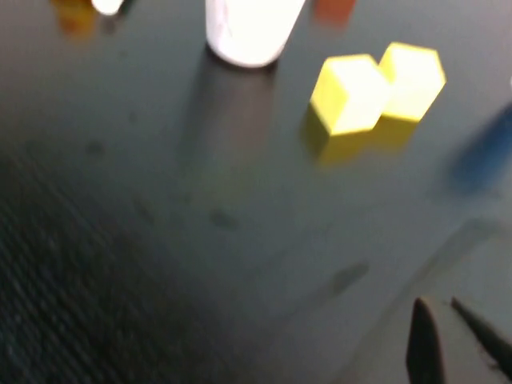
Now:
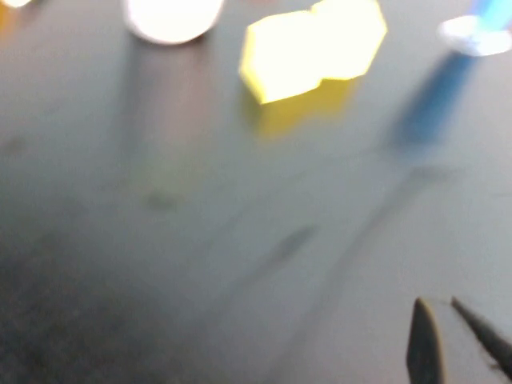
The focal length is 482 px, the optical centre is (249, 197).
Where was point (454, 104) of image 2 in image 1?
out of view
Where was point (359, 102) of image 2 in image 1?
[421, 143]
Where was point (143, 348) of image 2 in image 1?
[196, 356]
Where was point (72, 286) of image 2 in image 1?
[138, 287]
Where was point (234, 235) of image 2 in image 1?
[287, 260]
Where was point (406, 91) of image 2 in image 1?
[468, 138]
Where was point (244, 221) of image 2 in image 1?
[298, 247]
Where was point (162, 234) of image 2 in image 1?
[222, 249]
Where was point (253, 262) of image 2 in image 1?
[303, 289]
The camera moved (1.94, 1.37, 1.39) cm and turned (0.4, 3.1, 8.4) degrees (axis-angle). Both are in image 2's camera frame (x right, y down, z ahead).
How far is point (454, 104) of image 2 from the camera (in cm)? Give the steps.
In image 1: out of view, so can't triangulate
Depth: about 34.5 cm
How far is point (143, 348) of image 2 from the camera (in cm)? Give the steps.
In image 1: (196, 356)
Lens distortion: small
With the camera's turn undone = (196, 356) rotated by (-0.4, -3.1, -8.4) degrees = (194, 369)
Disparity in x = 194 - 143 = 51 px
Pixels from centre = 194 - 249 = -55 px
Depth = (focal length * move right - pixels from centre * move ahead) / disparity = (482 * 1.94 - (-55) * 1.39) / 51 = (935.08 - (-76.45)) / 51 = 1011.53 / 51 = 19.8 cm
